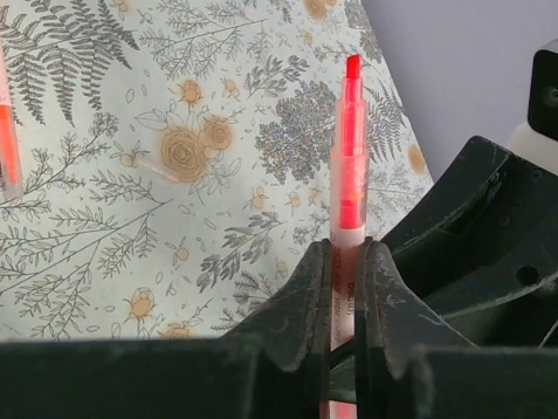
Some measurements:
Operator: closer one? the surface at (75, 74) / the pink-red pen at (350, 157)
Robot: the pink-red pen at (350, 157)
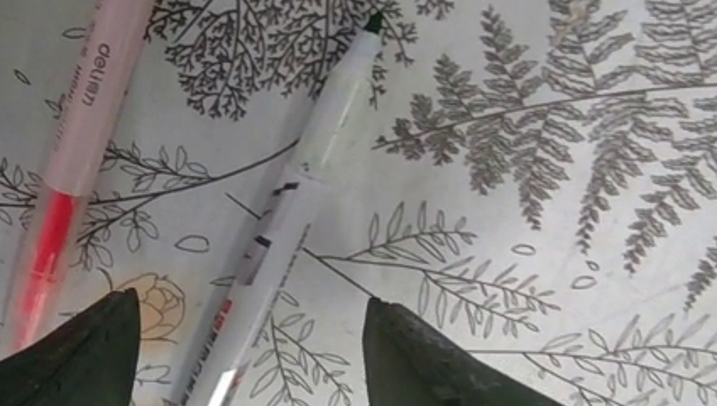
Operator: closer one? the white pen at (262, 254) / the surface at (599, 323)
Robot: the white pen at (262, 254)
